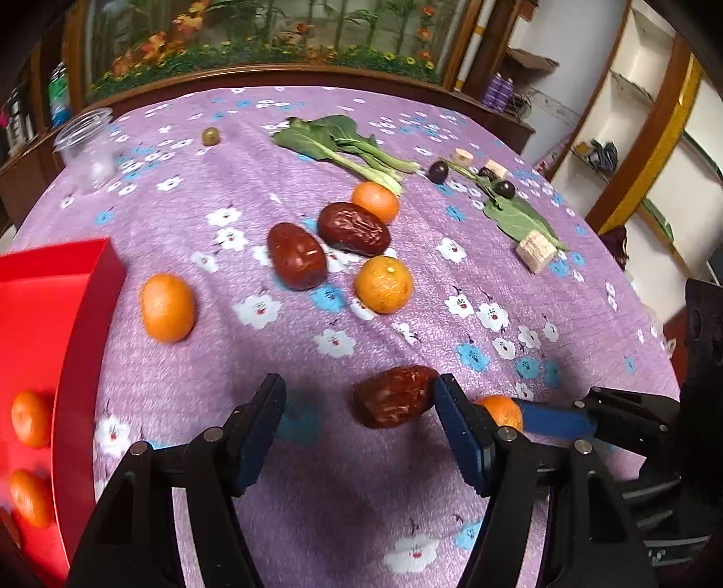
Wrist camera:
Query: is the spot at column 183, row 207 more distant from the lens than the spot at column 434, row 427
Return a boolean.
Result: true
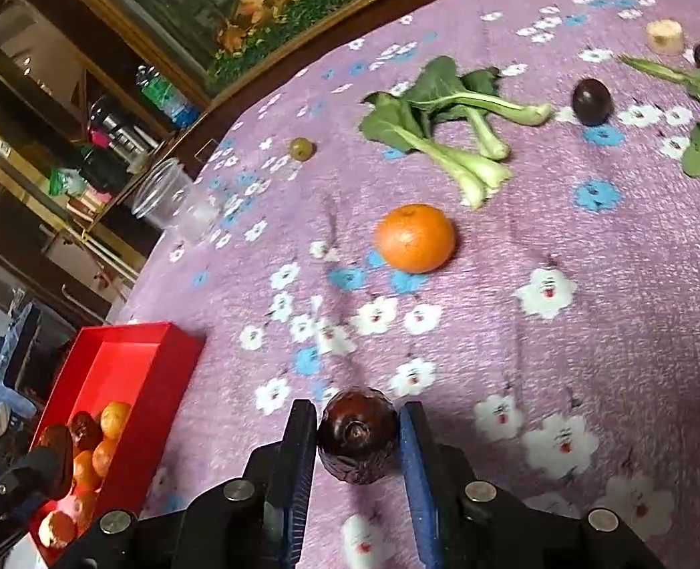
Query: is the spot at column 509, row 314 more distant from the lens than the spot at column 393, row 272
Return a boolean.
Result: false
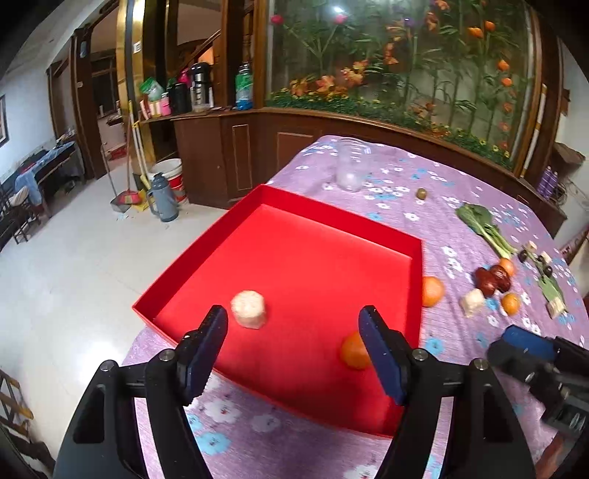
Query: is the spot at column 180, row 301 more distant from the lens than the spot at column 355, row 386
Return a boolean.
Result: true
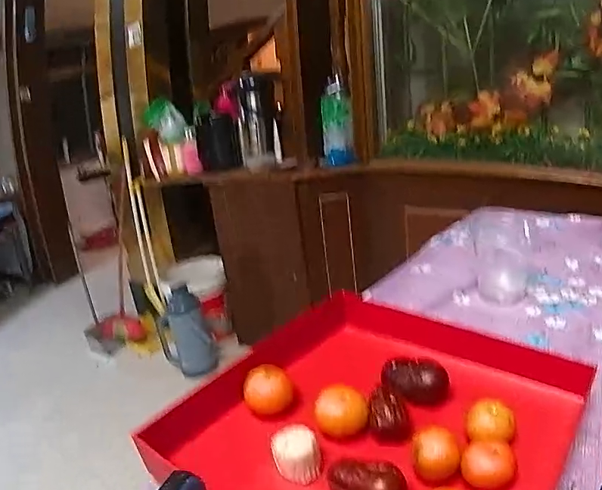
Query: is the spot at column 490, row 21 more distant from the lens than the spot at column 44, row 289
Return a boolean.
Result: false
